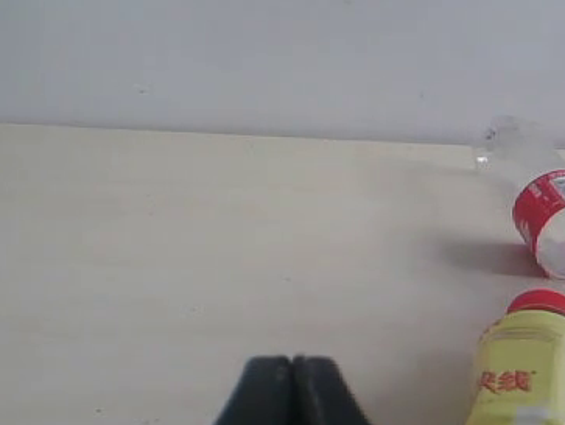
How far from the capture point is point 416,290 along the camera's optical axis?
1.647 ft

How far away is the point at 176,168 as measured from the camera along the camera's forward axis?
621 millimetres

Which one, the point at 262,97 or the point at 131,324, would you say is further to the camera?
the point at 262,97

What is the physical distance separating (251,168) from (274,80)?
9.3 centimetres

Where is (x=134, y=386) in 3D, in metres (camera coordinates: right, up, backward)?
(-0.077, -0.091, -0.402)

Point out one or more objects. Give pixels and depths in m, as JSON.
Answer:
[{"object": "counter", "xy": [30, 340], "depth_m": 0.425}]

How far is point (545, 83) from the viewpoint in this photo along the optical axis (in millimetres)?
710

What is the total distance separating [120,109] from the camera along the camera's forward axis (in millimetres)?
674

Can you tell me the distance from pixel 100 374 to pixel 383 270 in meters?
0.204

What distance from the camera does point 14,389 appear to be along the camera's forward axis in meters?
0.392

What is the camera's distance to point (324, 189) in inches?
24.15

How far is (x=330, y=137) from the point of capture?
2.336 ft

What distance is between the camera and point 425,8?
65.8cm

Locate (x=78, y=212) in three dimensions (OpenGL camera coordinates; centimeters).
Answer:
(-14.5, 0.0, -54.8)

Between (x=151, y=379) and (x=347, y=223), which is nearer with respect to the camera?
(x=151, y=379)

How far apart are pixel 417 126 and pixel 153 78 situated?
0.248 m

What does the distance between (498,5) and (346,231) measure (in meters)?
0.261

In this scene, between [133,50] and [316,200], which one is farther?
[133,50]
